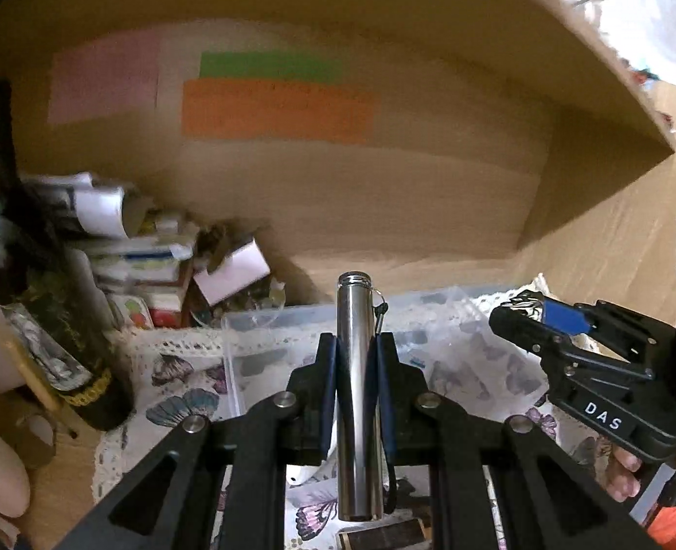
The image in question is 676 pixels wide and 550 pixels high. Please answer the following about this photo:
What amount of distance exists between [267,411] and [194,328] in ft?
0.697

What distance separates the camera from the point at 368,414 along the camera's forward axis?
3.87 inches

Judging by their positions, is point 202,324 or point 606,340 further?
point 202,324

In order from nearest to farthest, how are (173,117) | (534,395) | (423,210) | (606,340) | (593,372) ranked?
(593,372), (606,340), (173,117), (534,395), (423,210)

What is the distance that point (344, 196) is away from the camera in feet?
1.130

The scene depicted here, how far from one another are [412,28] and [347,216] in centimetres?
22.9

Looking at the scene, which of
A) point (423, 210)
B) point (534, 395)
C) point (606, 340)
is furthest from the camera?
point (423, 210)

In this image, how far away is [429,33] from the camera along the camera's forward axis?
205 mm

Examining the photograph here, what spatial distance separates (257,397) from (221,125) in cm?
26.7

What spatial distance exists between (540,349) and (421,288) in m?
0.337

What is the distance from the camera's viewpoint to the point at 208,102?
242 millimetres

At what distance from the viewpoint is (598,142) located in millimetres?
278

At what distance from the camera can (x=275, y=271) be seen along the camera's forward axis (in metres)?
0.374

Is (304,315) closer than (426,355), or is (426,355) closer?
(304,315)

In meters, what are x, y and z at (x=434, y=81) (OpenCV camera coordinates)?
(0.108, -0.223, 0.282)

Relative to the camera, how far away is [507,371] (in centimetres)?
31.9

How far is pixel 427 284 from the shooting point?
46.5 centimetres

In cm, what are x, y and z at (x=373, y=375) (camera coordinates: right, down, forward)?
(1.3, 3.7, 10.6)

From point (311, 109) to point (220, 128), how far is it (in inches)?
3.75

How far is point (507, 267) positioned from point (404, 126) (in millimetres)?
341

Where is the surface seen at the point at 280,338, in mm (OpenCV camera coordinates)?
(-59, 66, 303)

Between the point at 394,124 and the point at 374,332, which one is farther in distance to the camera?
the point at 394,124

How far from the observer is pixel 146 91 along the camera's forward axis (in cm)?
21.1
